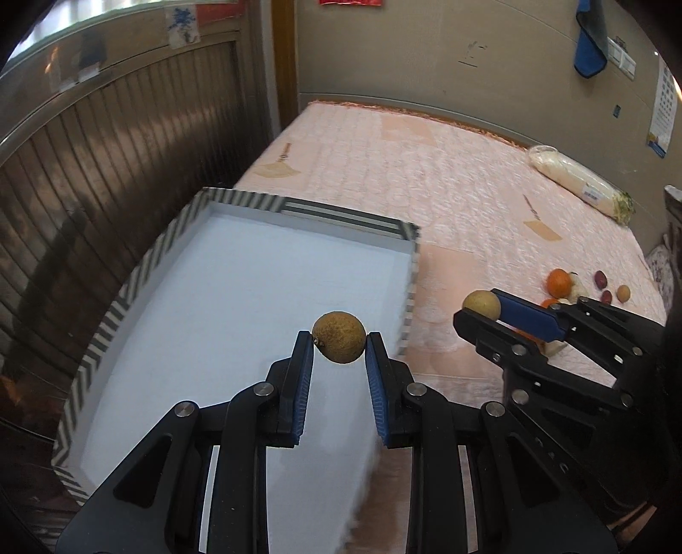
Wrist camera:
Query: the depth at the spot at column 400, row 252, in cm?
Result: 24.1 cm.
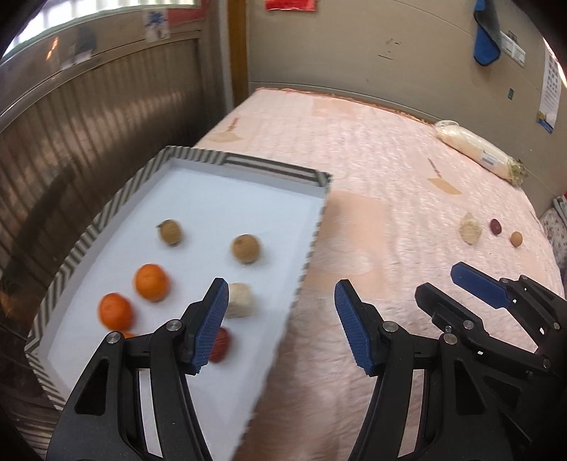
Query: the depth at the spot at column 110, row 142, in cm?
Result: 27.0 cm.
